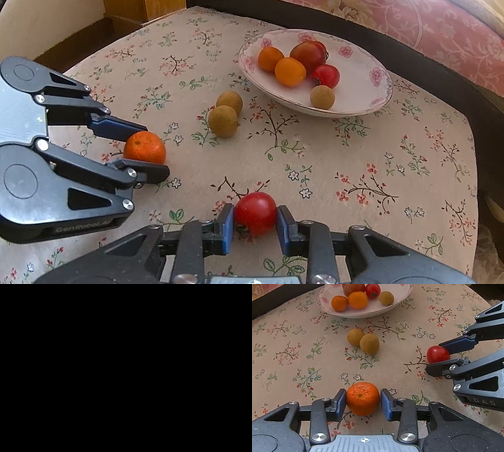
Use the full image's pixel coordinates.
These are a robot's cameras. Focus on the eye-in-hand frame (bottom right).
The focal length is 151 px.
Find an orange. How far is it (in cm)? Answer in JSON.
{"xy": [362, 398], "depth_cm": 13.5}
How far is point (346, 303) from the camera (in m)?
0.249
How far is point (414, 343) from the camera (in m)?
0.205
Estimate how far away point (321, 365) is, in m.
0.209
